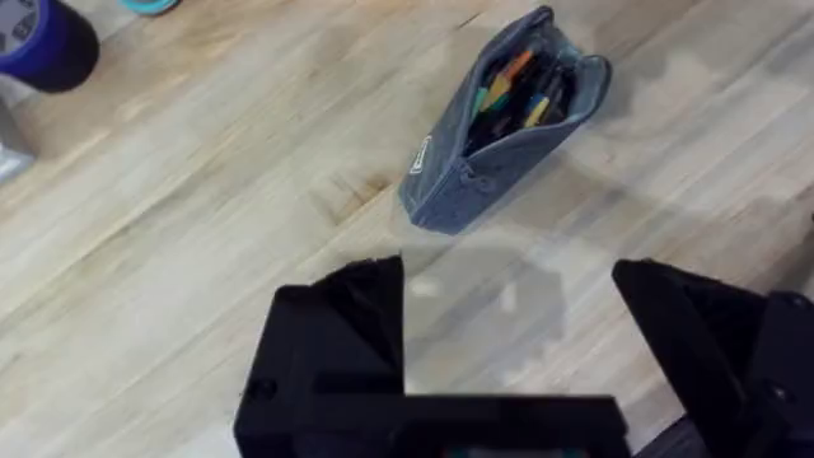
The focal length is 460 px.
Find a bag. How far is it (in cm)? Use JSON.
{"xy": [459, 178], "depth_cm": 39.8}
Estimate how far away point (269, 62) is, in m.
0.499
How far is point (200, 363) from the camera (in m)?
0.468
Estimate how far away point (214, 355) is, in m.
0.469
